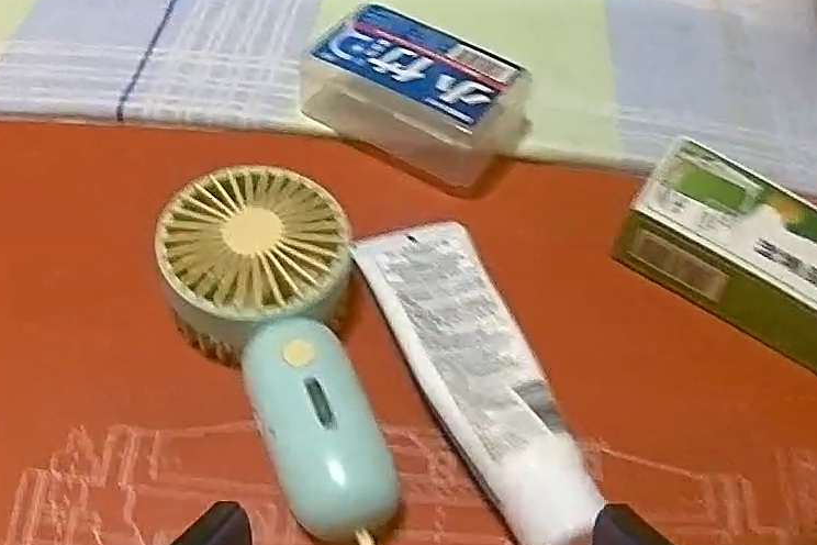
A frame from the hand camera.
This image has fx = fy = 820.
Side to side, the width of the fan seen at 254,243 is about 6.3 centimetres.
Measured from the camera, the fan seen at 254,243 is 25.6 centimetres away.
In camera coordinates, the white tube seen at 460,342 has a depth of 27.0 centimetres.
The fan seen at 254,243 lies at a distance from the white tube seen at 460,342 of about 7.4 centimetres.
